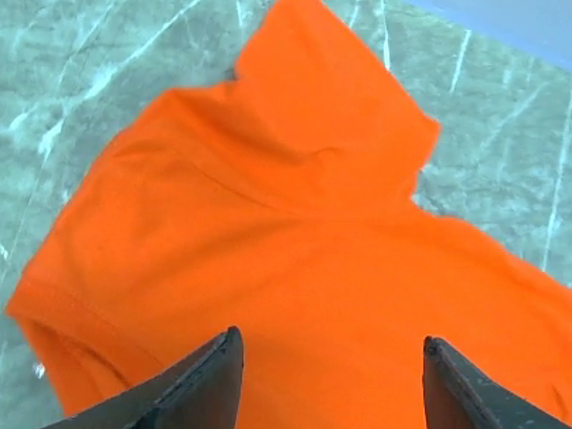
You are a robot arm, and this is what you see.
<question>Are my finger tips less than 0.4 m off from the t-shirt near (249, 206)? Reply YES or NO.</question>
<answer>YES</answer>
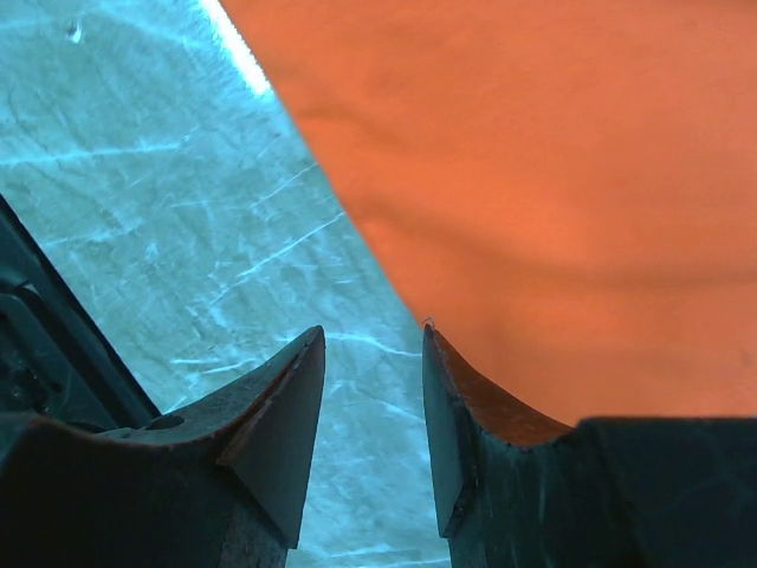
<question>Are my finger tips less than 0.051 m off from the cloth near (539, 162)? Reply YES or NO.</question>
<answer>NO</answer>
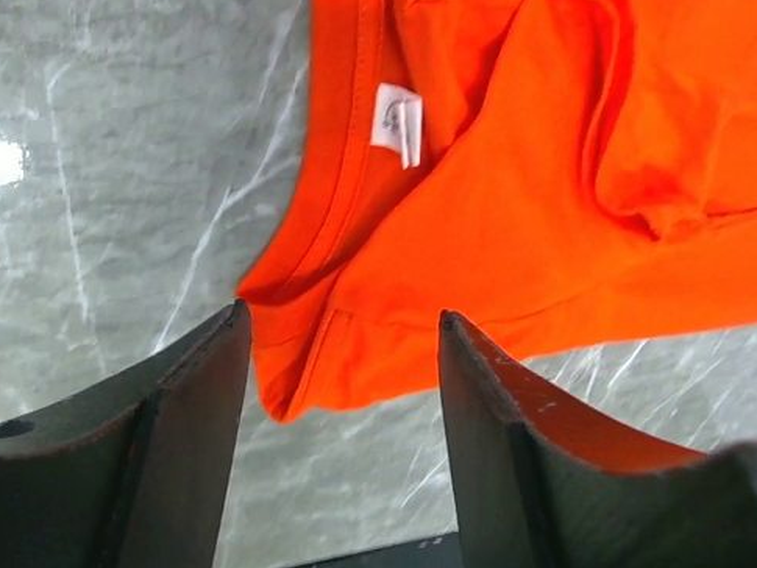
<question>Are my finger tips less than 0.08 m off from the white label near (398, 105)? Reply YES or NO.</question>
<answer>NO</answer>
